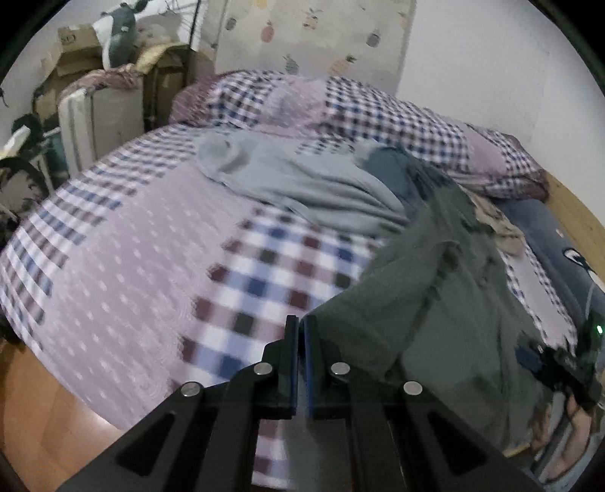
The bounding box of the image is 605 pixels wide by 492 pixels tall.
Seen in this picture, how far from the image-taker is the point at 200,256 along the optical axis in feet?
0.917

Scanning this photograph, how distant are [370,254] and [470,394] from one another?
0.253 metres

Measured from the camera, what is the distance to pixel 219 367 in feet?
0.675

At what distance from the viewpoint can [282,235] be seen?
329mm

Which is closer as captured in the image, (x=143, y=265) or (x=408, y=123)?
(x=143, y=265)

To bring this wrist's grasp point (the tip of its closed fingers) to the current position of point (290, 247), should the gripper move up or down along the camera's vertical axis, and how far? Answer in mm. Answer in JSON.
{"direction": "up", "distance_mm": 56}

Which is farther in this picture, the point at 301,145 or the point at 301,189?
the point at 301,145

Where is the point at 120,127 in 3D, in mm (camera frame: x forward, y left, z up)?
(748, 873, 668)

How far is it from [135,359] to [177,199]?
279 millimetres

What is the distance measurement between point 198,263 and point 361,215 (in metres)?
0.278

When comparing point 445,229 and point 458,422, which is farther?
point 445,229

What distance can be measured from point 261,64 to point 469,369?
1.569 m

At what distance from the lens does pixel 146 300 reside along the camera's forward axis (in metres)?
0.227

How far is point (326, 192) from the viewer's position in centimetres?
40.7

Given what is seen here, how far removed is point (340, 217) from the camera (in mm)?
395

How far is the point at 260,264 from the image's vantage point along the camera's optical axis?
0.287m

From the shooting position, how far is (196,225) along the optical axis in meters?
0.313

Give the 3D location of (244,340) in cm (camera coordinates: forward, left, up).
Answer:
(22.3, 5.5, -7.8)

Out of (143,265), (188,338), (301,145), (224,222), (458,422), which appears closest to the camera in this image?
(458,422)

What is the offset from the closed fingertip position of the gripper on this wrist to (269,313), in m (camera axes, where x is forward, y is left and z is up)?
(0.115, 0.030, -0.019)

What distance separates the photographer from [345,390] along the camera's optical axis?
6.9cm

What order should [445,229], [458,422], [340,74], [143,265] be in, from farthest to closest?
[340,74]
[445,229]
[143,265]
[458,422]

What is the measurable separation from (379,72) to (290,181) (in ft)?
3.740

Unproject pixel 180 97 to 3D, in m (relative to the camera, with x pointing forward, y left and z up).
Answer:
(0.719, 0.508, 0.716)

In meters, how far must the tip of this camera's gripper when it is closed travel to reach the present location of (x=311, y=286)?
0.150

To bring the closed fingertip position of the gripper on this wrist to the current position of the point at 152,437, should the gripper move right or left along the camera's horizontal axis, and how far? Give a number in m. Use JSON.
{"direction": "left", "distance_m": 0.042}

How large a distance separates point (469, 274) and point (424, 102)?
121.4 centimetres
